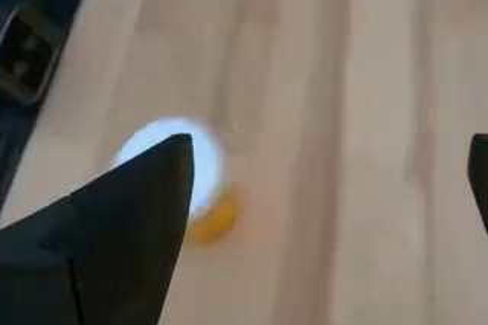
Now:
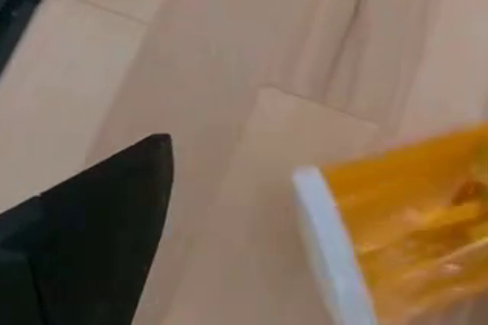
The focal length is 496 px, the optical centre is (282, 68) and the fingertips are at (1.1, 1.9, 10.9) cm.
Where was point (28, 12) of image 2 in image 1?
[22, 146]
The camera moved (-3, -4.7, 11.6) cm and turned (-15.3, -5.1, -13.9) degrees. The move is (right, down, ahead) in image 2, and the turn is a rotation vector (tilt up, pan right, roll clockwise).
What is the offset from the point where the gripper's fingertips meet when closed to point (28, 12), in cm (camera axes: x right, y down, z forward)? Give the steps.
Match in image 1: (22, 146)
Lens distortion: small
Corrected for the turn = (22, 146) rotated by (15.3, 5.1, 13.9) degrees = (79, -44)
Parallax in y = -44 - 12 = -56 px
Pixels from centre = -44 - 68 = -112 px
Depth = (focal length * move down - pixels from centre * move ahead) / parallax = (496 * (-4.7) - (-112) * 11.6) / (-56) = (-2331.2 - (-1299.2)) / (-56) = -1032 / (-56) = 18.4 cm
Right of the camera = (x - centre x) * depth / focal length = (28 - 282) * 18.4 / 496 = -9.4 cm
Down from the camera = (y - centre y) * depth / focal length = (12 - 68) * 18.4 / 496 = -2.1 cm
Offset = (right, down, depth) - fingertips = (-9.4, -2.1, 18.4) - (1.1, 1.9, 10.9) = (-10.5, -4.0, 7.5) cm
Between the fingers? no
